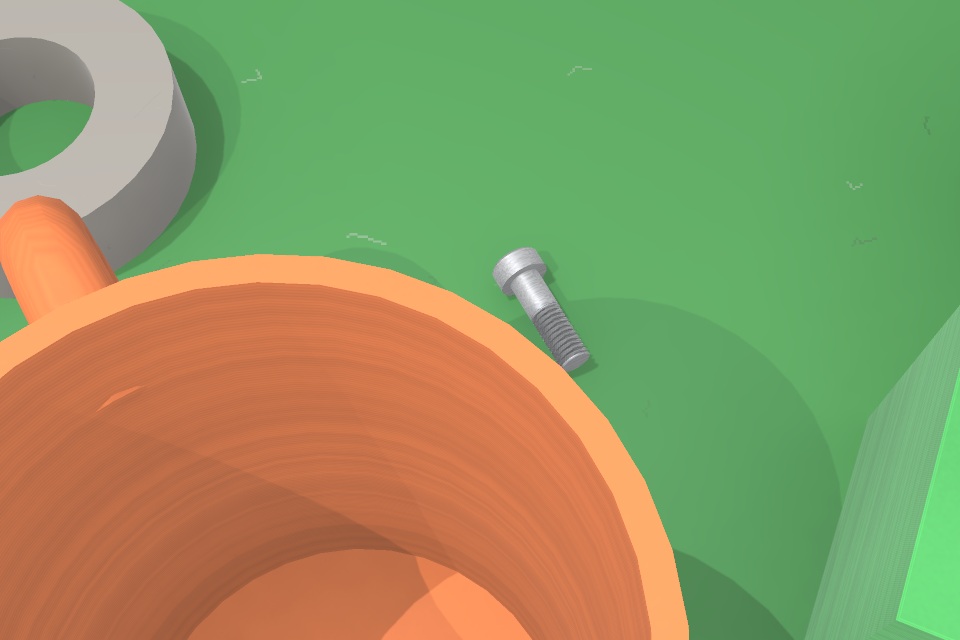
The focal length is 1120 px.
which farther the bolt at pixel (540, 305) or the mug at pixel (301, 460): the bolt
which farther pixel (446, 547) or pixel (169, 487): pixel (446, 547)
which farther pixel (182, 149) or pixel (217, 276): pixel (182, 149)
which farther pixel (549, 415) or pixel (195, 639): pixel (195, 639)
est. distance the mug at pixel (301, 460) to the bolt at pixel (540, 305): 7 centimetres
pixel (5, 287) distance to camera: 21 centimetres
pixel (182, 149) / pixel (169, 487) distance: 10 centimetres
